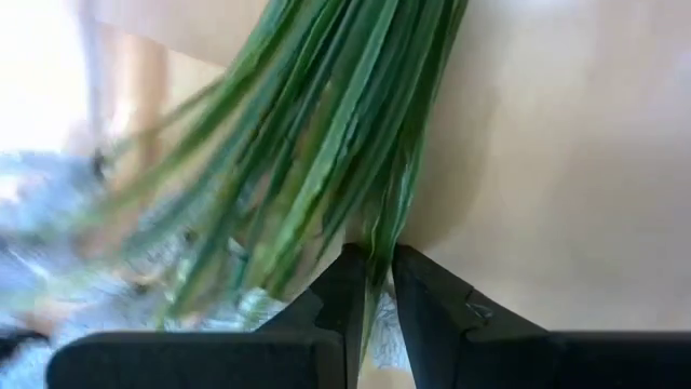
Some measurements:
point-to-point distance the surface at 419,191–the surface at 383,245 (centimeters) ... 2
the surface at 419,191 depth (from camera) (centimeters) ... 10
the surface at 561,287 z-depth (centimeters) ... 11
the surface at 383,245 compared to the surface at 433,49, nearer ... surface at 433,49
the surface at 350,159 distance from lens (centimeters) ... 9
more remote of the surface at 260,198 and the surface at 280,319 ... surface at 260,198
